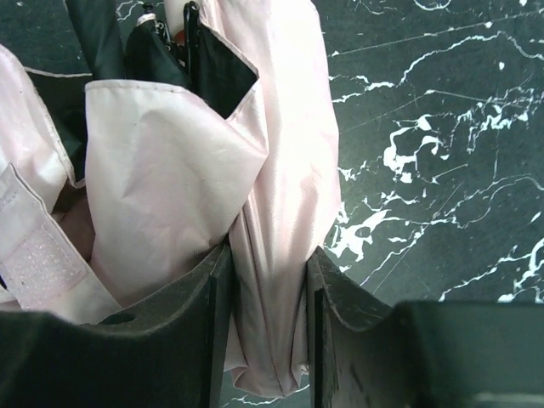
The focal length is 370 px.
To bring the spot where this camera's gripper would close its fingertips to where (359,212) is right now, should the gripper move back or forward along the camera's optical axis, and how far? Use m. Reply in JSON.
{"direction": "forward", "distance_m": 0.050}

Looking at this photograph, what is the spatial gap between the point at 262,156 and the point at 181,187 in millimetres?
26

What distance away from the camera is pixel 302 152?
0.406 ft

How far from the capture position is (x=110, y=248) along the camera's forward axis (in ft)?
0.35

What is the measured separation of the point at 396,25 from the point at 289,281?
16.5 centimetres

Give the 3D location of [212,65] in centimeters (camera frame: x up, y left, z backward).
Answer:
(4.5, 1.9, -12.0)

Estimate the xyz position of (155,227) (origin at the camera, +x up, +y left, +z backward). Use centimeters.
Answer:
(-0.7, 3.4, -11.0)

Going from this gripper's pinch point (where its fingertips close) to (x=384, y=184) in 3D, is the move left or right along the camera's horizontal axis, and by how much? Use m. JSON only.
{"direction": "right", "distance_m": 0.065}

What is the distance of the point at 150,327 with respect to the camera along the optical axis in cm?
6.6

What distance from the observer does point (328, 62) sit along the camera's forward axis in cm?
19.4

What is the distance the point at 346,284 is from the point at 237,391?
0.376 feet

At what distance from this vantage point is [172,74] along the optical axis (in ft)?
0.40

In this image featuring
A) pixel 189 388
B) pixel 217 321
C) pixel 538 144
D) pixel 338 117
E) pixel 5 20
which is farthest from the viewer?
pixel 538 144

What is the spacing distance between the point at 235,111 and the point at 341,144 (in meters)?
0.09

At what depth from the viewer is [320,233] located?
0.423ft

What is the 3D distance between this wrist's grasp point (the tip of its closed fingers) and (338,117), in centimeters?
8.8

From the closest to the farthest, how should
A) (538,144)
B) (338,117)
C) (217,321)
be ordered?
1. (217,321)
2. (338,117)
3. (538,144)

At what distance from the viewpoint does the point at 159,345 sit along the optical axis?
0.204 feet

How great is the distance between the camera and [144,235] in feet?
0.36

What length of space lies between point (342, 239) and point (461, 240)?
0.271 feet

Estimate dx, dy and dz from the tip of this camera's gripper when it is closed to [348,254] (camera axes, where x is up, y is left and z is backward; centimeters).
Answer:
(-0.8, -4.3, -4.9)

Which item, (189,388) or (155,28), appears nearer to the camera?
(189,388)

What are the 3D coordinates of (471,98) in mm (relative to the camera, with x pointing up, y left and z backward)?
(65, -123, -222)

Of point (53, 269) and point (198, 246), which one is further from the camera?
point (198, 246)

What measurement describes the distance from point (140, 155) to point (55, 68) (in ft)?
0.29

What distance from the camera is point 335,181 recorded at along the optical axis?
5.29 inches

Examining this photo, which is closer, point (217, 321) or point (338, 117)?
point (217, 321)
